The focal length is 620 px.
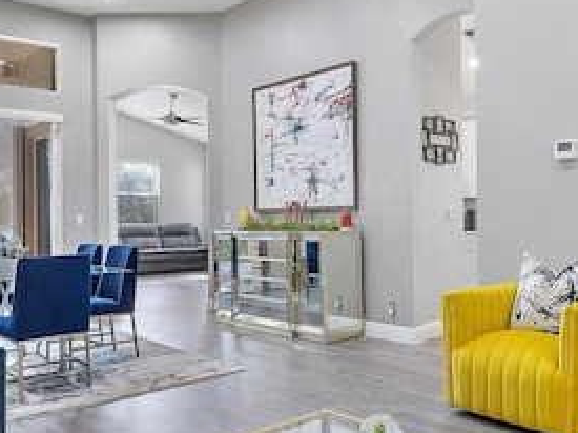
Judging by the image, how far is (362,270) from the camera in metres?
5.69

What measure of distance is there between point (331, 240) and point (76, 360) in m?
2.23

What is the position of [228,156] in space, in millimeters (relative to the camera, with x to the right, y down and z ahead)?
(-671, -710, 7480)

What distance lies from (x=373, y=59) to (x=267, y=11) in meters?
1.84

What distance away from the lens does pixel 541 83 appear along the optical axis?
3750 millimetres

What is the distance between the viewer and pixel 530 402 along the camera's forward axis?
294 centimetres

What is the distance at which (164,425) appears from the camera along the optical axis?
3.48 metres

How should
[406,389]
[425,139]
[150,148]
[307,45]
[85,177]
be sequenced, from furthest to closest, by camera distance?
[150,148] > [85,177] > [307,45] > [425,139] > [406,389]

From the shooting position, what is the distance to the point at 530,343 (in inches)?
122

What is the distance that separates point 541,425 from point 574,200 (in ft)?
4.62

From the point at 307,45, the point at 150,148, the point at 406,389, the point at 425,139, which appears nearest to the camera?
the point at 406,389

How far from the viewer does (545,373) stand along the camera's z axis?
9.38 feet

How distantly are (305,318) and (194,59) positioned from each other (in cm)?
364

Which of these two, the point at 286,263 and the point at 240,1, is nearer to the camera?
the point at 286,263

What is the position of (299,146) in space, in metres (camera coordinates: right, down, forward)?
(0.14, -0.72, 6.35)

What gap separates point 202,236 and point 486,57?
10295mm

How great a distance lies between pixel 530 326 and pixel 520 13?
2004 mm

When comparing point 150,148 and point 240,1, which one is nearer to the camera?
point 240,1

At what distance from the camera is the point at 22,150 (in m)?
7.76

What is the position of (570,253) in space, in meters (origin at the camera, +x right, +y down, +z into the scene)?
(1.73, 0.23, 3.63)

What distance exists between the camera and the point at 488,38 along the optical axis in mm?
4050

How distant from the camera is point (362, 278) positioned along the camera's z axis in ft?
18.7
